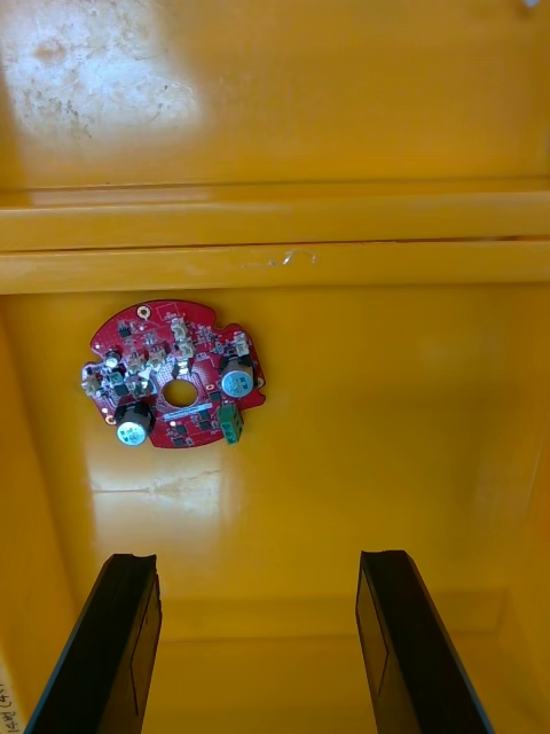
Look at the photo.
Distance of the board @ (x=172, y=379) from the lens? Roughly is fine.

0.24 metres

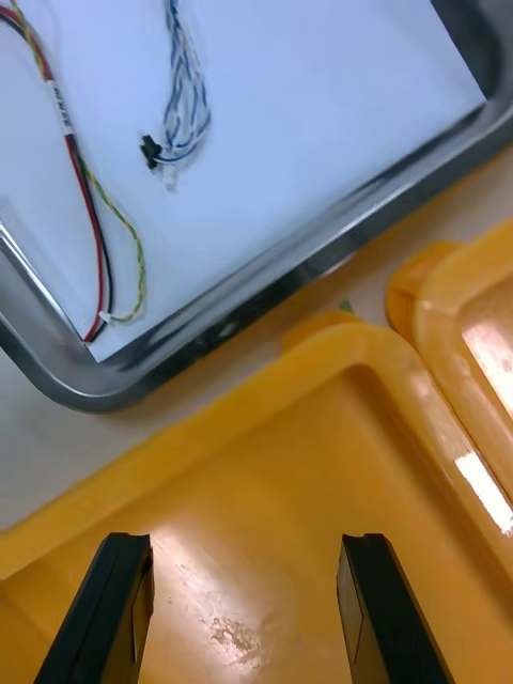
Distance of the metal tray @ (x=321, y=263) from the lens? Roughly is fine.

0.17 metres

